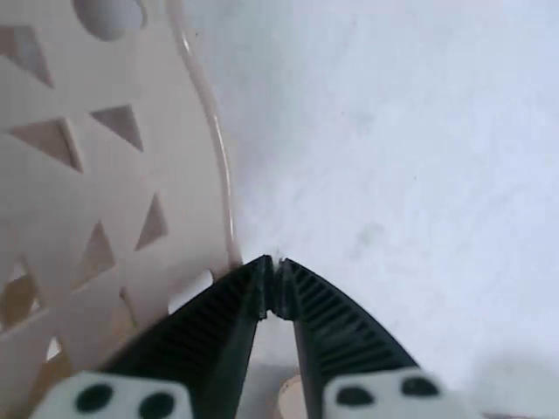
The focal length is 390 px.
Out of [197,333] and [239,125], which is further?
[239,125]

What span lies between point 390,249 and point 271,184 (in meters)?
0.056

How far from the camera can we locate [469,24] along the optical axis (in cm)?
13.4

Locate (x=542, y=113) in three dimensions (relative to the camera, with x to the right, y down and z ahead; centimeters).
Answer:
(9.4, -3.5, 14.6)

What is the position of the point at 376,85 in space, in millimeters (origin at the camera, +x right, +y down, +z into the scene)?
(32, -44, 141)

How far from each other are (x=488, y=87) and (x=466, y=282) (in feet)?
0.260

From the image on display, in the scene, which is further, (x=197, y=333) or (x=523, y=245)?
(x=523, y=245)

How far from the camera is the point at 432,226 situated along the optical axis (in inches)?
6.27

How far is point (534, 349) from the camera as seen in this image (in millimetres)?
181

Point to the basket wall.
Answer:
(97, 218)

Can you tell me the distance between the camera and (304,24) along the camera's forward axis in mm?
133

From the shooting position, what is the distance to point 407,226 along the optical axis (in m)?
0.159

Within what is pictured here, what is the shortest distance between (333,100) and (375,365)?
9.3 cm

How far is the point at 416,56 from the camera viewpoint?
0.451 feet

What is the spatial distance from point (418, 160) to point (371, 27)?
0.050m

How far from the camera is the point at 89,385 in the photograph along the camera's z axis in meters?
0.075

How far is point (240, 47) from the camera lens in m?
0.137

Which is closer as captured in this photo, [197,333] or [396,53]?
[197,333]
